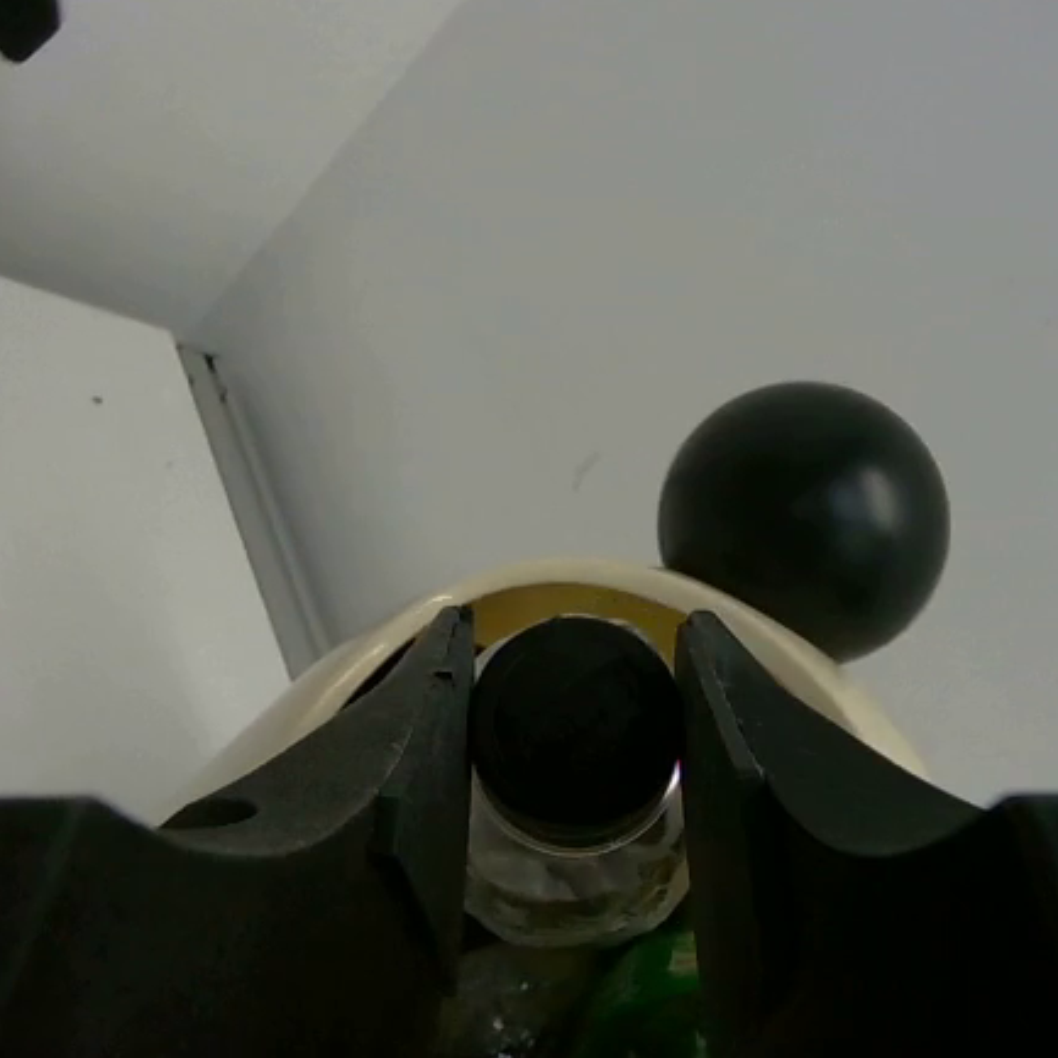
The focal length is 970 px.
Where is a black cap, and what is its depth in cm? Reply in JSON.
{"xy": [575, 709], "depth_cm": 12.9}
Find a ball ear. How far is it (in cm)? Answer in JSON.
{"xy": [805, 502], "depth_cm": 22.0}
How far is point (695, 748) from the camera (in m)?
0.121
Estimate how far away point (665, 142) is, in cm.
60.0
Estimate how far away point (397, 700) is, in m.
0.107
